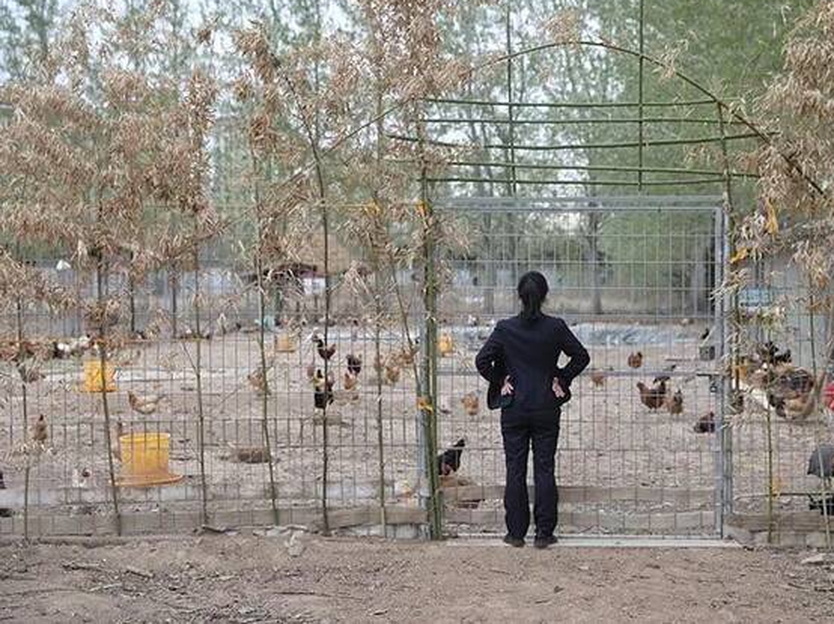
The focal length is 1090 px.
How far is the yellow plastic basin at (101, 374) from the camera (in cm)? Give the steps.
Edges: (82, 377), (116, 377)
Real size ≈ 30.1 cm
Size in the image = 116 - 82 = 34 px
Distance from the camera = focal length × real size / size in the image = 1090 × 30.1 / 34 = 965.0 cm
